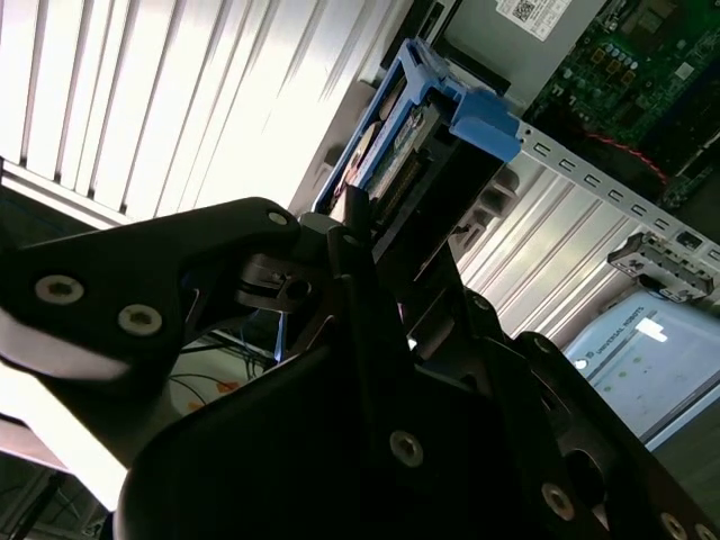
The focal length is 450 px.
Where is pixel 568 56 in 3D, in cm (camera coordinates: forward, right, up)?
(40.3, 19.2, 19.2)

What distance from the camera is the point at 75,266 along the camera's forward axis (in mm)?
72

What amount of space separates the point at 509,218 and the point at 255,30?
33.2 centimetres

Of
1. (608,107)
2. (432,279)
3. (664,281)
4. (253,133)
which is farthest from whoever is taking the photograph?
(253,133)

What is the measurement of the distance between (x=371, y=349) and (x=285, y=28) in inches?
16.71

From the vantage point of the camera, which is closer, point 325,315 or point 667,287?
point 325,315

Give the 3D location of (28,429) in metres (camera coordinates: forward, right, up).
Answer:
(0.079, -0.059, -0.029)

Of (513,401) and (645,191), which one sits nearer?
(513,401)

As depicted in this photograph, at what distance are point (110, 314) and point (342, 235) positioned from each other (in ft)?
0.198

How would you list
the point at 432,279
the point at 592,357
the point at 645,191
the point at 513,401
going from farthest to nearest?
the point at 592,357, the point at 645,191, the point at 432,279, the point at 513,401

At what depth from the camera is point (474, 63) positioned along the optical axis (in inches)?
11.15

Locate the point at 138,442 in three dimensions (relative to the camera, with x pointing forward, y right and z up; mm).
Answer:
(65, -32, -26)

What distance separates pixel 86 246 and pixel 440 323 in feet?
0.282

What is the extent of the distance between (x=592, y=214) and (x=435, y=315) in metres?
0.452

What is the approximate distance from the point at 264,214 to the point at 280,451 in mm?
60

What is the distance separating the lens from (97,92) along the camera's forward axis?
1.526ft

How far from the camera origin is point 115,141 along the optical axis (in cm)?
49.3

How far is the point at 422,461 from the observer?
0.067 meters

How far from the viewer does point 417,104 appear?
14.9 cm

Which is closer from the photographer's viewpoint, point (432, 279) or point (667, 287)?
point (432, 279)

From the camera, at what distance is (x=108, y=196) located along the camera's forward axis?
53.1cm

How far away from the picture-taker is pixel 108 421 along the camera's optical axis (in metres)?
0.066

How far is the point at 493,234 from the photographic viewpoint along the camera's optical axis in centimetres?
52.1
